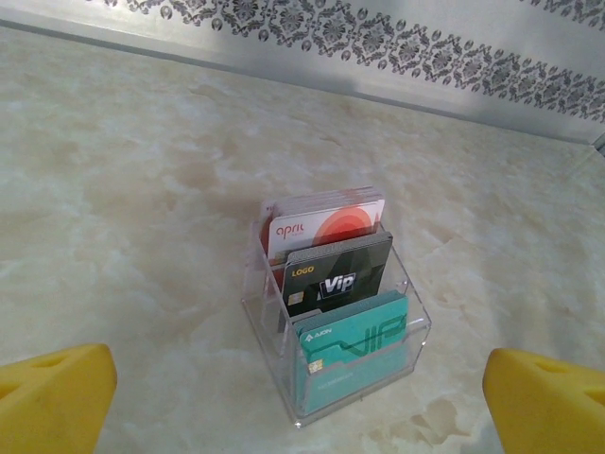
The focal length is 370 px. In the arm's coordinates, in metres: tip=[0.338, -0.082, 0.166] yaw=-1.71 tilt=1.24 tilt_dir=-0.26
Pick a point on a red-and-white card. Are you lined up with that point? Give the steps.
Red-and-white card: pixel (322, 225)
Where the gripper would land if lowered straight down: below the picture
Error right in the picture ≈ 0.042 m
Error up in the picture ≈ 0.131 m
Picture right, in the arm's axes = (cos(yaw), sin(yaw)) = (cos(-1.71), sin(-1.71)) = (-0.139, -0.990)
Picture up, in the arm's axes = (-sin(yaw), cos(yaw)) = (0.990, -0.139)
Move = error right × picture right + error up × picture up = 0.042 × (-0.139, -0.990) + 0.131 × (0.990, -0.139) = (0.124, -0.060) m
Goal = tip + move = (0.338, -0.082) + (0.124, -0.060) = (0.462, -0.142) m
Length of the move = √(0.124² + (-0.060)²) = 0.138 m
Lined up (within 0.02 m)? 0.138 ≥ 0.02, so no
